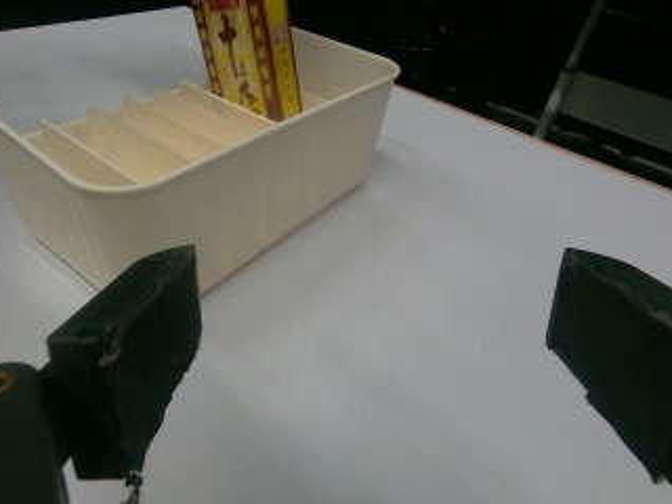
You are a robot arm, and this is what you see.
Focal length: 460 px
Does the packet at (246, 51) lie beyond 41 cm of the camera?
no

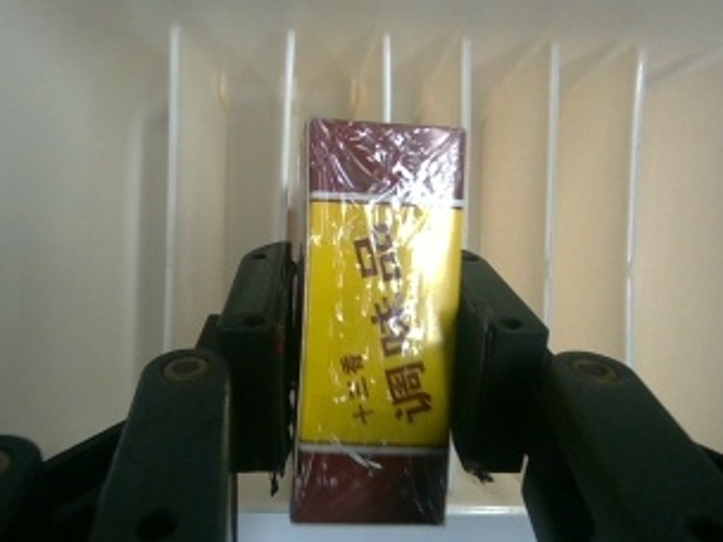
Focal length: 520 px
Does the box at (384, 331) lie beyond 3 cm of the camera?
yes

